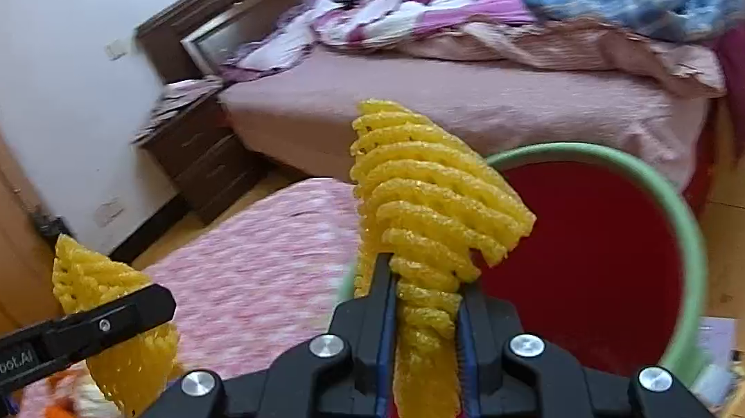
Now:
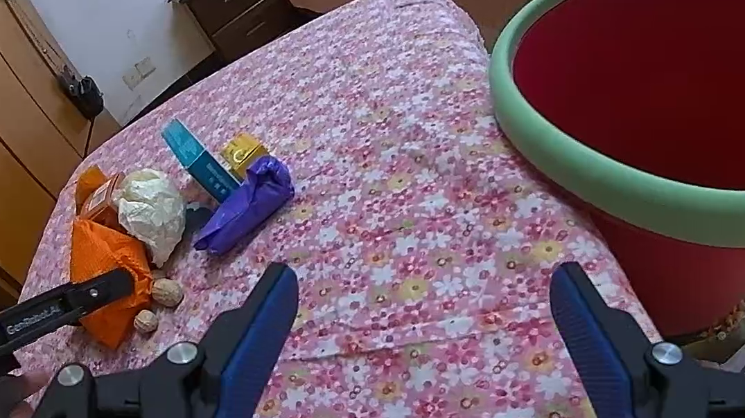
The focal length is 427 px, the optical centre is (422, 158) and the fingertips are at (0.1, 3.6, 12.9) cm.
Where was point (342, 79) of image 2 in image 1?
[239, 298]
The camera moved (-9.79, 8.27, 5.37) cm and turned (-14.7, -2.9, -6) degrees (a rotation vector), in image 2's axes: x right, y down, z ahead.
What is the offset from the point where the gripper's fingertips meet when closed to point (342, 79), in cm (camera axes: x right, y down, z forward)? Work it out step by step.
Same point in image 1: (239, 298)
Lens distortion: too large to triangulate
Depth by eye ≈ 34.3 cm
Right of the camera ≈ -6.6 cm
Down from the camera ≈ -6.5 cm
Offset = (right, down, depth) − fingertips = (-6.6, -6.5, 34.3) − (0.1, 3.6, 12.9) = (-6.7, -10.1, 21.4) cm
Would closing now pinch that exact spot? no
